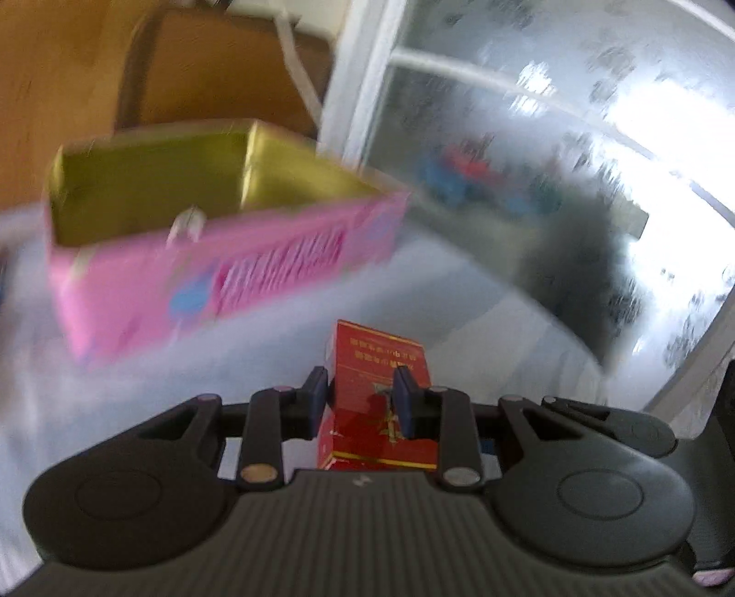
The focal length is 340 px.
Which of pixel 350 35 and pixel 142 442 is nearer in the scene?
pixel 142 442

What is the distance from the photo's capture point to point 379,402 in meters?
0.128

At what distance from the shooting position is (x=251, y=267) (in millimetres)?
200

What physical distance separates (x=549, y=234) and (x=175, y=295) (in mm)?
494

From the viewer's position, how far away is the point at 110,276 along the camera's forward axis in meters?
0.130

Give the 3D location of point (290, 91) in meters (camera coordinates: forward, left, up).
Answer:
(0.490, 0.115, 0.338)

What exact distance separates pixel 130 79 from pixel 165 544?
0.478 meters

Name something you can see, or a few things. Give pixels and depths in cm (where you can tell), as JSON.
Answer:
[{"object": "frosted glass door", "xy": [574, 152]}, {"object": "small red box", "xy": [379, 381], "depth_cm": 13.8}, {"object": "open pink tin", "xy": [193, 257], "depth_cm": 16.3}]

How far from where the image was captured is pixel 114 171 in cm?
32.6

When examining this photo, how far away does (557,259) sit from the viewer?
46.2 cm

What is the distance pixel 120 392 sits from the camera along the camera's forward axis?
14.3 centimetres

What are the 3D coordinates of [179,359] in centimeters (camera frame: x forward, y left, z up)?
(17.6, 10.3, -3.7)

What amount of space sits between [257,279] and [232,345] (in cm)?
4.4

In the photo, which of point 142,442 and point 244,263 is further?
point 244,263

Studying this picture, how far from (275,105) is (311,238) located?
39.0 centimetres

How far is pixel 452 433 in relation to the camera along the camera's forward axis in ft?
0.249

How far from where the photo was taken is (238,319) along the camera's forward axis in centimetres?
21.6

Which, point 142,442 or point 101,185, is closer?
point 142,442
